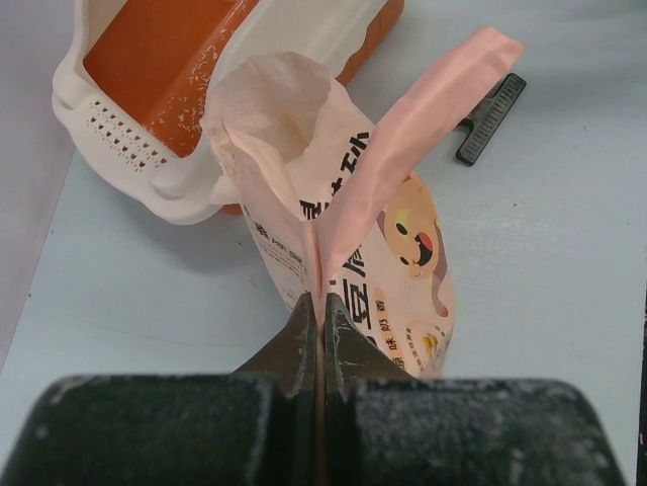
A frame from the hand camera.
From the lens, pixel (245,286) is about 0.44 m away.
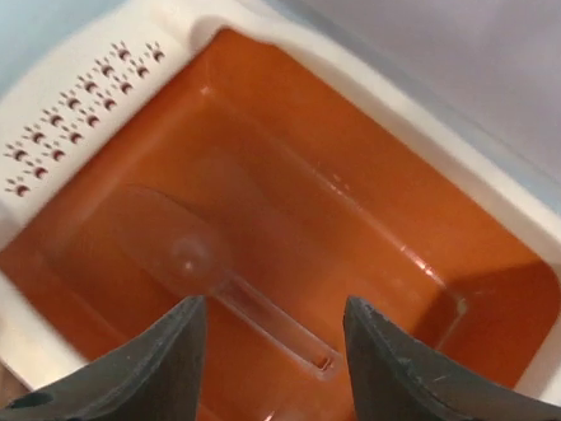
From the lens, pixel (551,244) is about 0.30 m away.
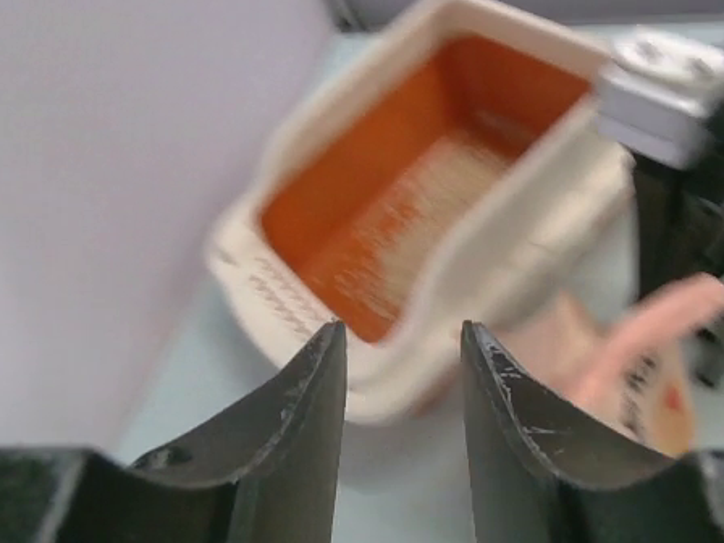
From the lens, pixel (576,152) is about 0.47 m away.
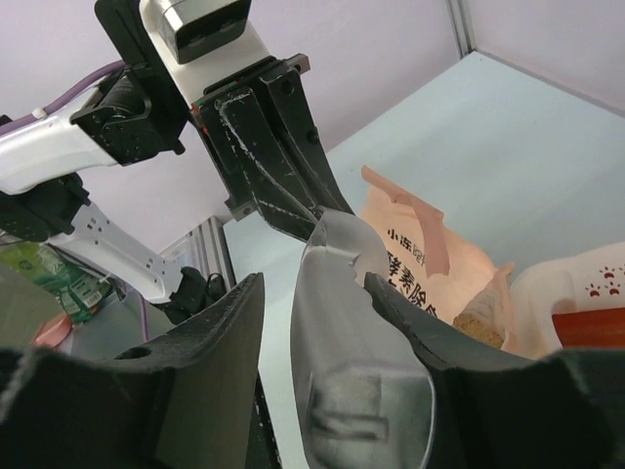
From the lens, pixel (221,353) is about 0.08 m away.
